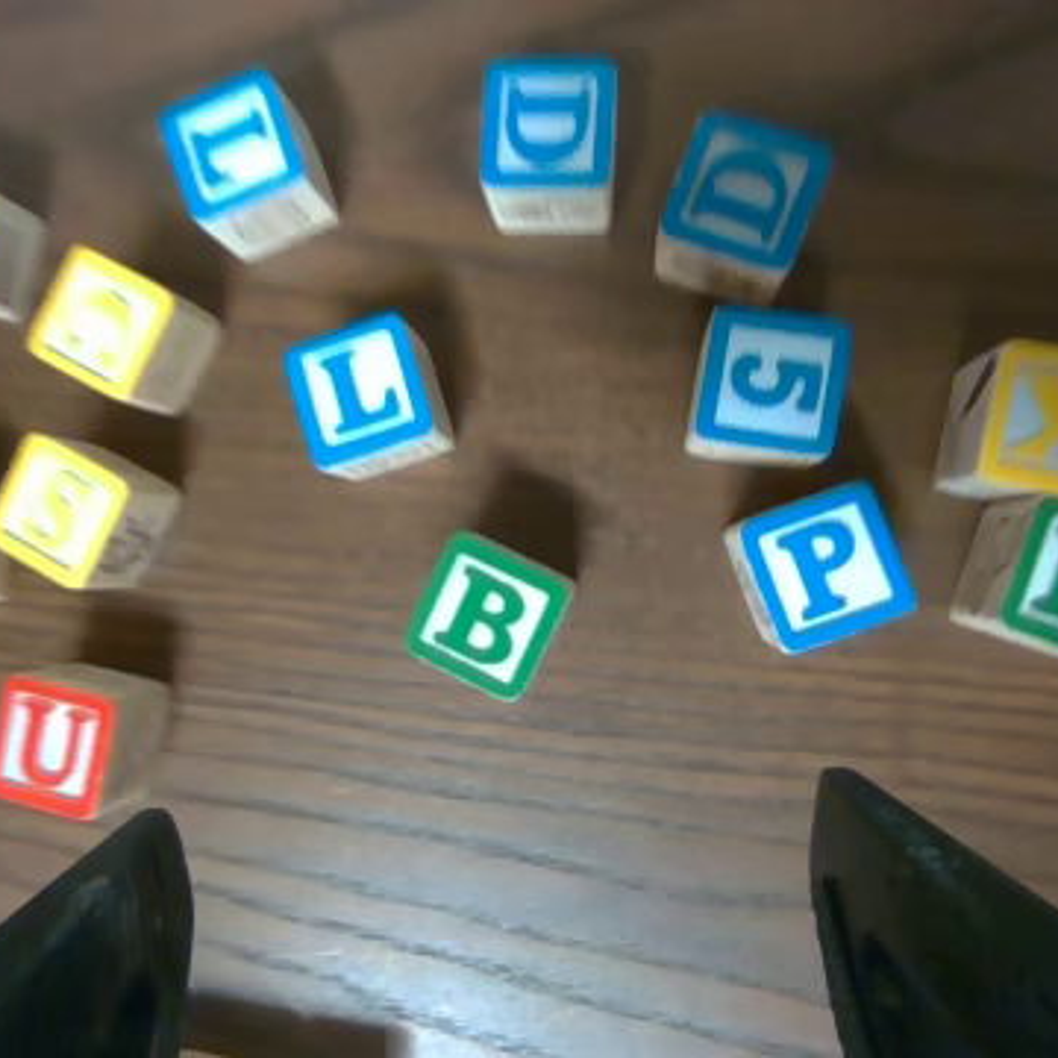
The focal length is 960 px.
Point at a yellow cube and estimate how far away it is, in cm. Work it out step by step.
Position in the image: (83, 512)
Edges: (7, 478), (154, 552)
Size in pixels = √((154 - 7)² + (552 - 478)²) = 165 px
True size ≈ 4.0 cm
Depth = focal length × true size / size in pixels = 960 × 4.0 / 165 = 23.3 cm
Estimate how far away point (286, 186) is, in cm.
22.9
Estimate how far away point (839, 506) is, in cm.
20.6
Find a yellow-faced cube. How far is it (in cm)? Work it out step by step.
Position in the image: (1050, 401)
Edges: (1034, 492), (1057, 347)
Size in pixels = √((1057 - 1034)² + (492 - 347)²) = 147 px
True size ≈ 3.1 cm
Depth = focal length × true size / size in pixels = 960 × 3.1 / 147 = 20.2 cm
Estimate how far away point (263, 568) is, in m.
0.26
